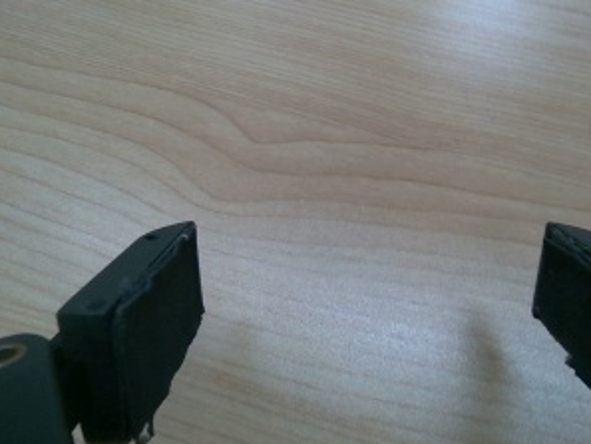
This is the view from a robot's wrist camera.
Could you tell me how far apart pixel (186,60) and pixel (156,255) really are?
Options: 3.5 cm | 11.6 cm | 21.3 cm | 6.3 cm
11.6 cm
For pixel (315,317) and pixel (186,60), which is farther from the camera?
Options: pixel (186,60) | pixel (315,317)
pixel (186,60)
Depth difference? pixel (74,10) vs. pixel (460,289).
Options: 7.1 cm | 13.5 cm
7.1 cm
How far apart are pixel (315,317) and pixel (460,289) in real space, point to point?
Options: 4.3 cm | 2.8 cm
4.3 cm
Pixel (156,255) — depth?
Options: 4.6 cm | 8.1 cm
8.1 cm
Does pixel (377,353) appear deeper in the image than pixel (170,168)?
Options: No | Yes
No
